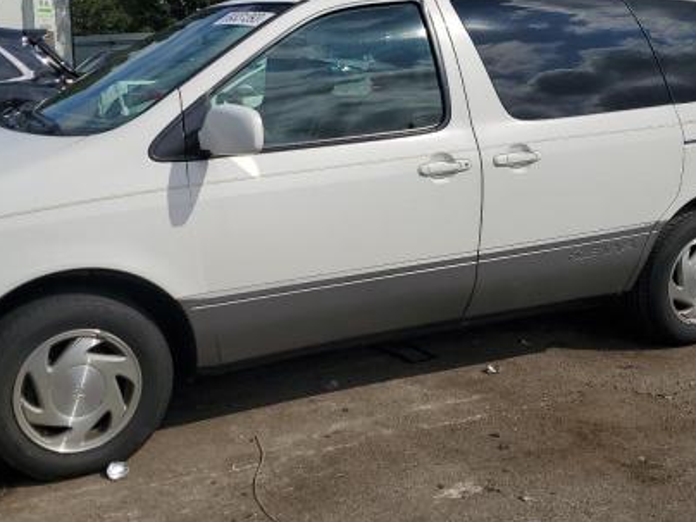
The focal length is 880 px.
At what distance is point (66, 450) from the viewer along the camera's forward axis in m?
3.23

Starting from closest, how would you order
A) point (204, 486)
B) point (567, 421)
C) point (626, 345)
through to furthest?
point (204, 486), point (567, 421), point (626, 345)

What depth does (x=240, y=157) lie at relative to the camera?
3323mm

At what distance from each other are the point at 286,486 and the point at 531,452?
101 centimetres

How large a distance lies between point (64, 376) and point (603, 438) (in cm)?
218

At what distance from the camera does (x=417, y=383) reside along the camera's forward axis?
426 cm

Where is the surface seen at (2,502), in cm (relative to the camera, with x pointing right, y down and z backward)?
(-125, 88, -313)

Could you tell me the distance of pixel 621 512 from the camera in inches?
123

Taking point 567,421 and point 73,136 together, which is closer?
point 73,136

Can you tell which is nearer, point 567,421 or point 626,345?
point 567,421

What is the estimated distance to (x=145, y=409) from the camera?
3335mm

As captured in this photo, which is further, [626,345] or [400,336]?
[626,345]

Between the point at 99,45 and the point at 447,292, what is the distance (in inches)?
954

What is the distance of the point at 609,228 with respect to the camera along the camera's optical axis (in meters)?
4.26

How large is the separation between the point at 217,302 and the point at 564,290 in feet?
5.82

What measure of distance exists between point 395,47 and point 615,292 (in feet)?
5.65

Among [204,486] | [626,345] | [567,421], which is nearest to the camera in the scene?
[204,486]

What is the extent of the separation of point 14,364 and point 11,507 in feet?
1.72

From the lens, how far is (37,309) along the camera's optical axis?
3.06 meters

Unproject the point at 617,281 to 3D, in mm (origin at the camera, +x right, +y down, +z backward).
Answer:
(1332, 100, -4437)

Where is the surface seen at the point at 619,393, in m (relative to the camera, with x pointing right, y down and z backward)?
(1.26, 0.61, -4.18)

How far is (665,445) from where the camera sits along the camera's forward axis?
3.65m

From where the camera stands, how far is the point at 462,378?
14.2 ft
